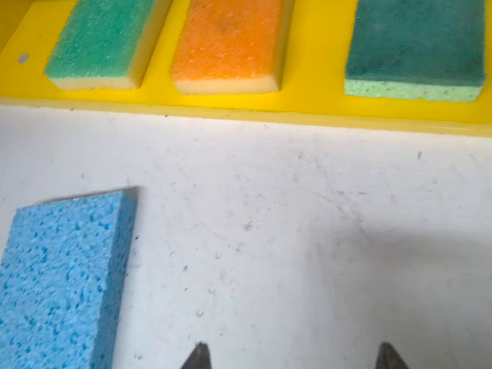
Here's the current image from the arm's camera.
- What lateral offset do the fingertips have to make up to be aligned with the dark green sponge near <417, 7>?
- right: 2.8 in
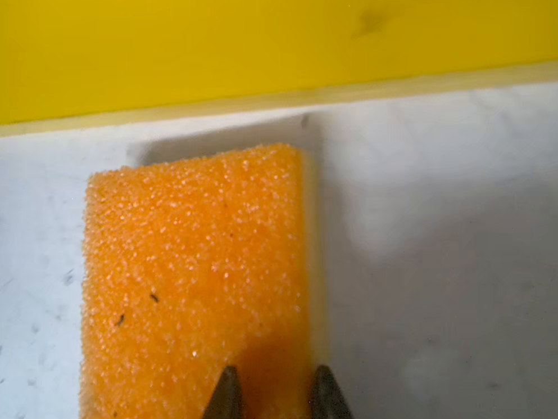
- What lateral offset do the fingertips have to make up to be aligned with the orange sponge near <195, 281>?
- left: 0.8 in
